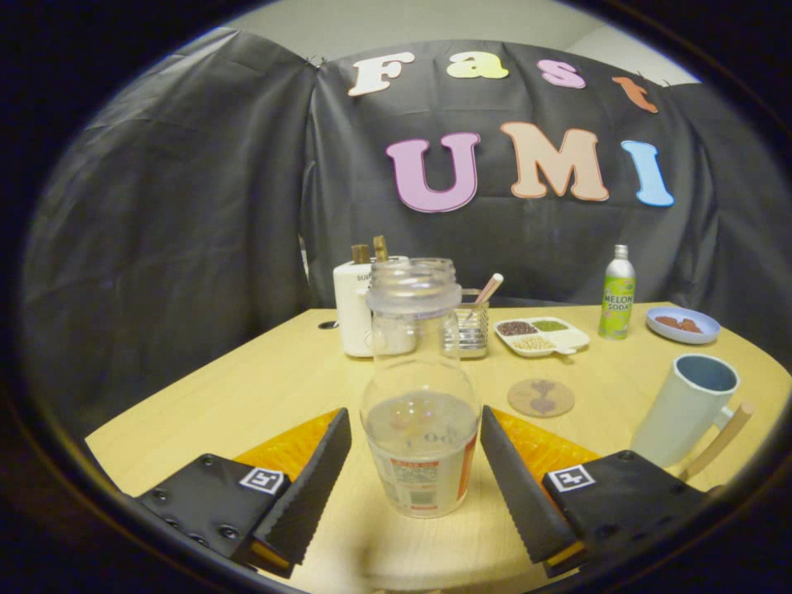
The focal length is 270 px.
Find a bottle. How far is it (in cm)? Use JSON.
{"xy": [421, 407], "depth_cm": 10.7}
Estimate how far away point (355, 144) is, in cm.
73.2
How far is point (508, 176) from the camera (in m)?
0.69
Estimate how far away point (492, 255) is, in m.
0.77
